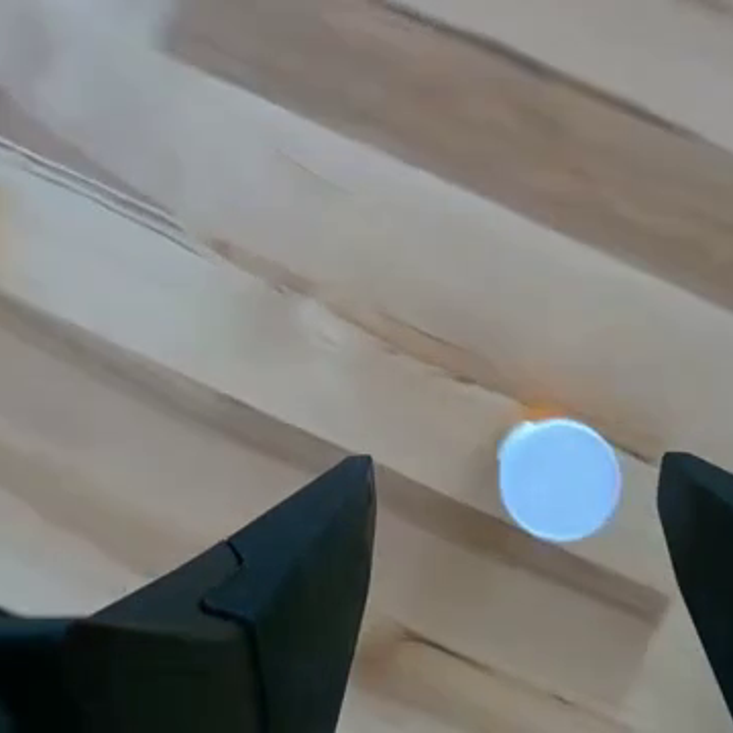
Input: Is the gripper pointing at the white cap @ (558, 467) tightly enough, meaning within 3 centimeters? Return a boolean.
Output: True
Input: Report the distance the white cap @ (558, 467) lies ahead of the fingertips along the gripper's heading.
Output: The white cap @ (558, 467): 0.032 meters.
